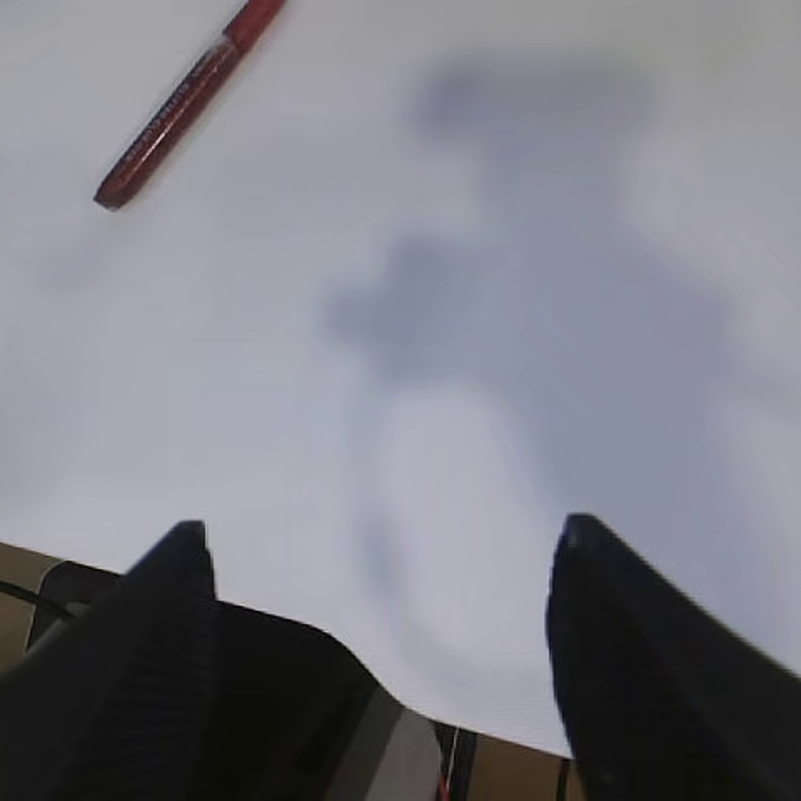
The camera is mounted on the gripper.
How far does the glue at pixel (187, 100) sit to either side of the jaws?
Left by 8.1 centimeters

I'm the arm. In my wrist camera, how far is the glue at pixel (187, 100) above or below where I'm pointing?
Up by 2.9 centimeters

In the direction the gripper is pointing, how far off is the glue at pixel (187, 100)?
Approx. 29.7 centimeters

